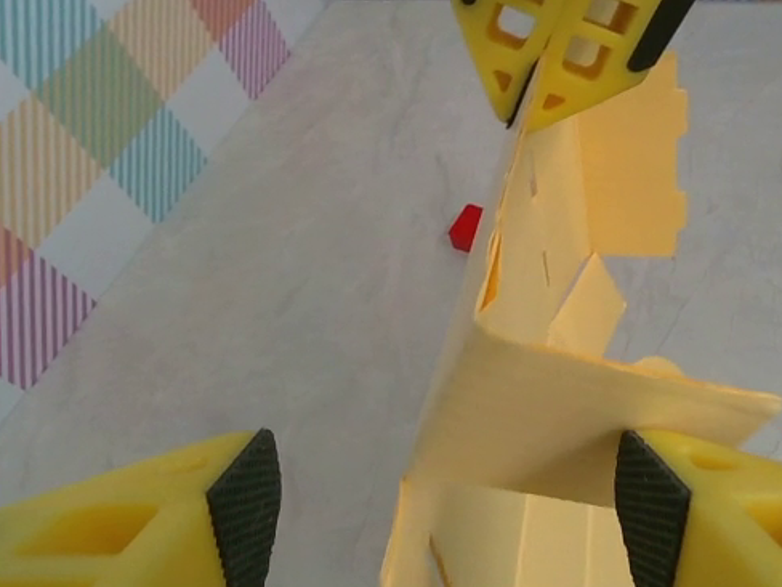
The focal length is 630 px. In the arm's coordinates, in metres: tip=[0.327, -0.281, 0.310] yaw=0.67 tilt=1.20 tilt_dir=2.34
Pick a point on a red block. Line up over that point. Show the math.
Red block: at (455, 233)
Where the gripper would land: (446, 465)
Offset right in the image ≈ -0.056 m
Offset up in the image ≈ 0.282 m
Image right, in the arm's axes = (cos(yaw), sin(yaw)) = (cos(0.67), sin(0.67)) = (0.784, 0.621)
Image up, in the arm's axes = (-sin(yaw), cos(yaw)) = (-0.621, 0.784)
Move = offset right × image right + offset up × image up = -0.056 × (0.784, 0.621) + 0.282 × (-0.621, 0.784) = (-0.219, 0.186) m
Goal = tip + move = (0.327, -0.281) + (-0.219, 0.186) = (0.108, -0.095) m
Length of the move = √((-0.219)² + 0.186²) = 0.287 m
Lined up already (within 0.02 m)? 0.287 ≥ 0.02, so no
